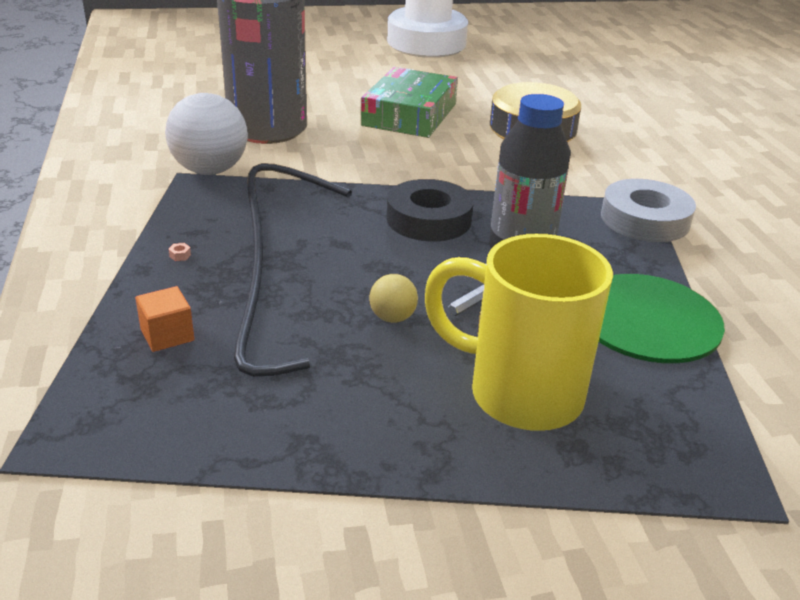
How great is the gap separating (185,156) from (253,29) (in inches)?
4.95

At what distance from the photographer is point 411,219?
0.636 m

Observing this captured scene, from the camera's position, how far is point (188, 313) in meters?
0.518

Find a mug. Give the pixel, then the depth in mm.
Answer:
(529, 329), 440 mm

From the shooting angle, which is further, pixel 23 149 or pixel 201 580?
pixel 23 149

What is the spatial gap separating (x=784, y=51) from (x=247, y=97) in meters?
0.706

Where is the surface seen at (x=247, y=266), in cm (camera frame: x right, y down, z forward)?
(-10.8, -2.4, 60.5)

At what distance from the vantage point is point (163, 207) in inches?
26.38

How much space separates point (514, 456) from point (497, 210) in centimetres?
21.7

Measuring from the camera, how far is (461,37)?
0.997 meters

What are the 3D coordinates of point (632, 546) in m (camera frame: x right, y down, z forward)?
(0.114, 0.121, 0.416)

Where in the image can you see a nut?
[179, 252]

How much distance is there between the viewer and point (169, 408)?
48.0cm

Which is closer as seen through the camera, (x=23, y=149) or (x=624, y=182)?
(x=624, y=182)

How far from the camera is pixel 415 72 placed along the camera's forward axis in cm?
86.5

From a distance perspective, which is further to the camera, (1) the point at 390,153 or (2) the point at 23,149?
(2) the point at 23,149

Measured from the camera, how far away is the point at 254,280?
57.8cm

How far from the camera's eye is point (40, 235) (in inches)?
24.90

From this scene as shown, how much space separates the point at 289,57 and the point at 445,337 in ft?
1.156
